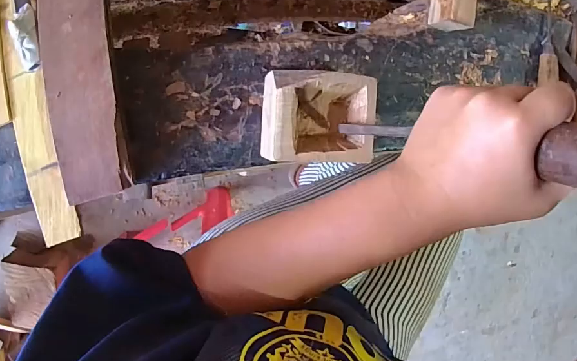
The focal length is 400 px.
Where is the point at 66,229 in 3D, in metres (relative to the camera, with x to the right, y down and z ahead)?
(-0.225, 0.042, 0.352)

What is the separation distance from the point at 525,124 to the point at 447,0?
295 millimetres

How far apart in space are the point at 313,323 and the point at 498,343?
166.3cm

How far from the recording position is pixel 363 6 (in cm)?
62.3

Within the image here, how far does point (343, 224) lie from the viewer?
9.22 inches

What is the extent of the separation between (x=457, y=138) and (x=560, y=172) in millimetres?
57

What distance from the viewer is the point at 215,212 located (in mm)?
915

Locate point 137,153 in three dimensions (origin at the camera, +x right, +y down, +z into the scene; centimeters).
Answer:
(-15.2, -3.0, 37.7)

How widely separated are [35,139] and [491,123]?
38.9cm

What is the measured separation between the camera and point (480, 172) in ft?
0.605

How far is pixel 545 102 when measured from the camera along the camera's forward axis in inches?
6.45

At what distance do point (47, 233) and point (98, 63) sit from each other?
173 millimetres

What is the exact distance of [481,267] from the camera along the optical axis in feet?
4.427

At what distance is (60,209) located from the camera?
0.349 metres

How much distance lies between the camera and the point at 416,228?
214 millimetres

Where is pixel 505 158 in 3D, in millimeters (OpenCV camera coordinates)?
(106, -13, 174)

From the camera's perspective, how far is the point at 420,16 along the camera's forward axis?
0.441 m
